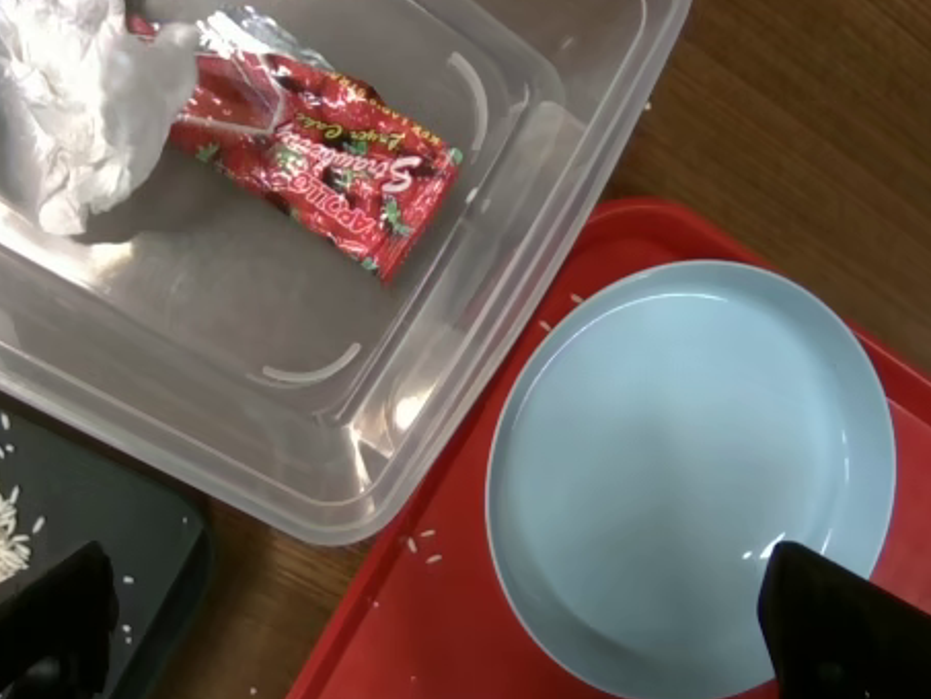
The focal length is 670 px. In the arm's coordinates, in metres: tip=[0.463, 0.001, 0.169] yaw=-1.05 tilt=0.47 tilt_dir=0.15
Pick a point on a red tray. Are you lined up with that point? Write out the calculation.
Red tray: at (426, 646)
Going straight down, the gripper lands at: (385, 466)
Offset right in the image ≈ 0.027 m
Offset up in the image ≈ -0.097 m
Image right, in the arm's axes = (cos(yaw), sin(yaw)) = (cos(-1.05), sin(-1.05)) = (0.498, -0.867)
Image up, in the arm's axes = (-sin(yaw), cos(yaw)) = (0.867, 0.498)
Move = offset right × image right + offset up × image up = 0.027 × (0.498, -0.867) + (-0.097) × (0.867, 0.498) = (-0.071, -0.072) m
Goal = tip + move = (0.463, 0.001) + (-0.071, -0.072) = (0.392, -0.071) m
Length of the move = √((-0.071)² + (-0.072)²) = 0.101 m
Lined up (within 0.02 m)? 0.101 ≥ 0.02, so no
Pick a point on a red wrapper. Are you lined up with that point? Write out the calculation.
Red wrapper: at (292, 126)
Going straight down, the gripper lands at: (385, 466)
Offset right in the image ≈ -0.028 m
Offset up in the image ≈ 0.105 m
Image right, in the arm's axes = (cos(yaw), sin(yaw)) = (cos(-1.05), sin(-1.05)) = (0.498, -0.867)
Image up, in the arm's axes = (-sin(yaw), cos(yaw)) = (0.867, 0.498)
Move = offset right × image right + offset up × image up = -0.028 × (0.498, -0.867) + 0.105 × (0.867, 0.498) = (0.077, 0.077) m
Goal = tip + move = (0.463, 0.001) + (0.077, 0.077) = (0.540, 0.078) m
Length of the move = √(0.077² + 0.077²) = 0.109 m
Lined up (within 0.02 m)? 0.109 ≥ 0.02, so no
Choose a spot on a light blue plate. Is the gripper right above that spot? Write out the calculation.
Light blue plate: at (695, 440)
Going straight down, the gripper lands at: (385, 466)
Offset right in the image ≈ 0.146 m
Offset up in the image ≈ -0.013 m, ignoring height (the point only appears above the landing spot because of the viewpoint)
Image right, in the arm's axes = (cos(yaw), sin(yaw)) = (cos(-1.05), sin(-1.05)) = (0.498, -0.867)
Image up, in the arm's axes = (-sin(yaw), cos(yaw)) = (0.867, 0.498)
Move = offset right × image right + offset up × image up = 0.146 × (0.498, -0.867) + (-0.013) × (0.867, 0.498) = (0.061, -0.133) m
Goal = tip + move = (0.463, 0.001) + (0.061, -0.133) = (0.524, -0.132) m
Length of the move = √(0.061² + (-0.133)²) = 0.146 m
Lined up (within 0.02 m)? 0.146 ≥ 0.02, so no
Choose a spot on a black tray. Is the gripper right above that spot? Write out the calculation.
Black tray: at (101, 502)
Going straight down, the gripper lands at: (385, 466)
Offset right in the image ≈ -0.098 m
Offset up in the image ≈ -0.032 m
Image right, in the arm's axes = (cos(yaw), sin(yaw)) = (cos(-1.05), sin(-1.05)) = (0.498, -0.867)
Image up, in the arm's axes = (-sin(yaw), cos(yaw)) = (0.867, 0.498)
Move = offset right × image right + offset up × image up = -0.098 × (0.498, -0.867) + (-0.032) × (0.867, 0.498) = (-0.077, 0.069) m
Goal = tip + move = (0.463, 0.001) + (-0.077, 0.069) = (0.386, 0.070) m
Length of the move = √((-0.077)² + 0.069²) = 0.103 m
Lined up (within 0.02 m)? 0.103 ≥ 0.02, so no
